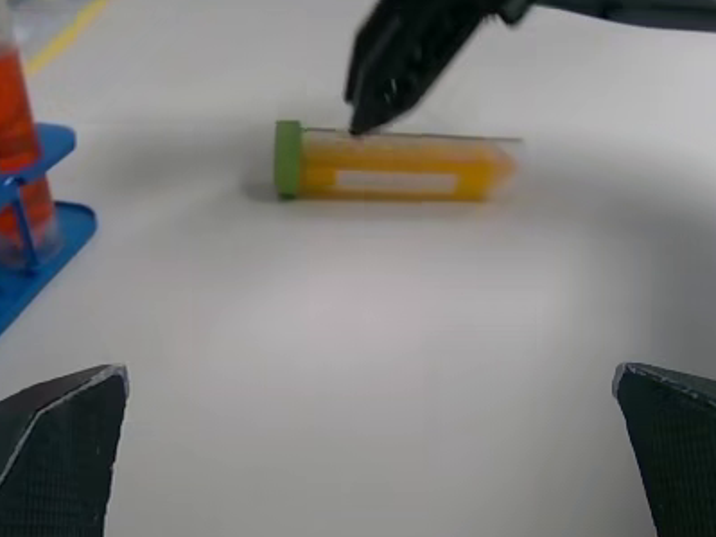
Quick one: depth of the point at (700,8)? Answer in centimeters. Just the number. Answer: 88.8
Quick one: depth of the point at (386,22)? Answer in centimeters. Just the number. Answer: 29.4
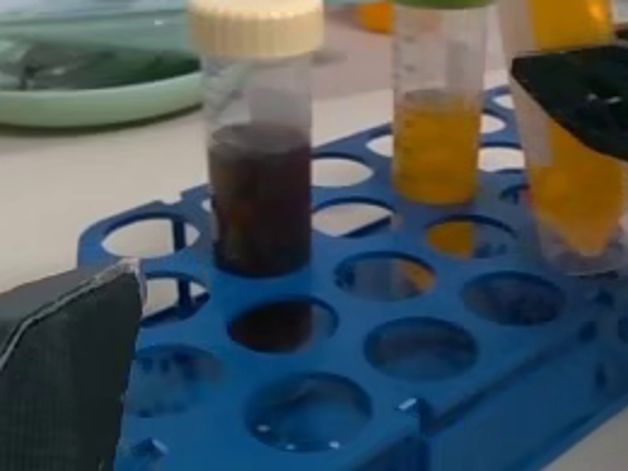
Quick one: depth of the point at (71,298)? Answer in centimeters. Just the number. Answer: 8.6
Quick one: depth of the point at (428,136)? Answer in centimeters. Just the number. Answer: 29.8
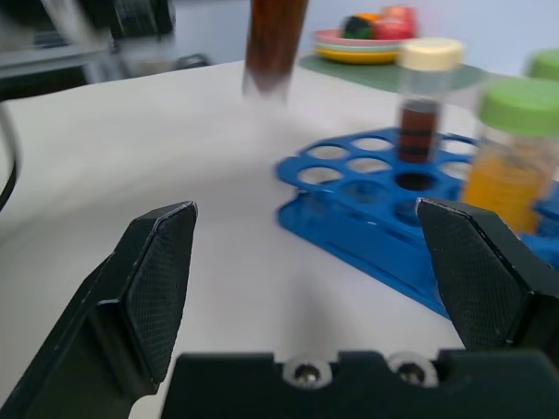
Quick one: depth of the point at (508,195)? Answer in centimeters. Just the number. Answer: 15.7
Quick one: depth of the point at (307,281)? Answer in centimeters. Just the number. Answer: 22.1
